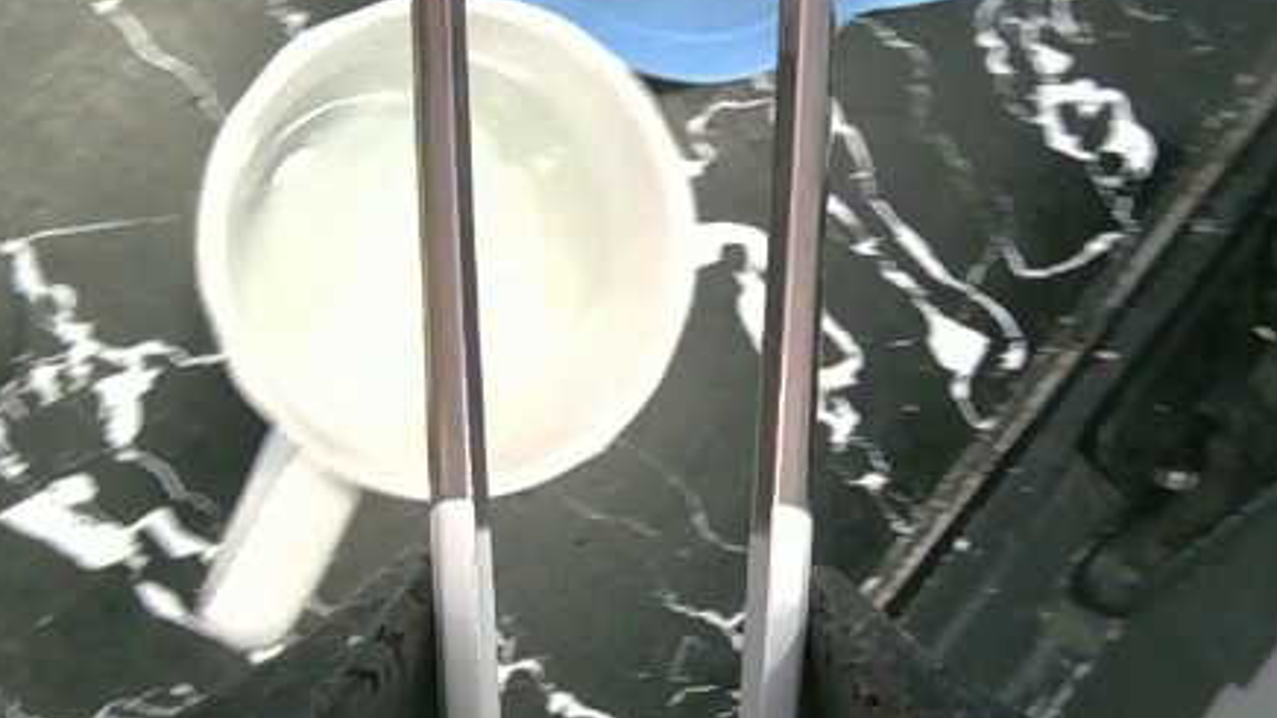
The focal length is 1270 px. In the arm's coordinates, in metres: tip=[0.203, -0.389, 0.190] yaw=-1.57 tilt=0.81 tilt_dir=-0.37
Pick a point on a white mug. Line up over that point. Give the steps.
White mug: at (581, 168)
Going straight down, the gripper lands at: (373, 416)
Gap right in the image ≈ 0.031 m
Gap up in the image ≈ 0.056 m
Image right, in the arm's axes = (cos(yaw), sin(yaw)) = (cos(-1.57), sin(-1.57)) = (0.001, -1.000)
Image up, in the arm's axes = (-sin(yaw), cos(yaw)) = (1.000, 0.001)
Move = gap right × image right + gap up × image up = 0.031 × (0.001, -1.000) + 0.056 × (1.000, 0.001) = (0.056, -0.031) m
Goal = tip + move = (0.203, -0.389) + (0.056, -0.031) = (0.259, -0.420) m
Length of the move = √(0.056² + (-0.031)²) = 0.064 m
Already lined up (within 0.02 m)? 0.064 ≥ 0.02, so no
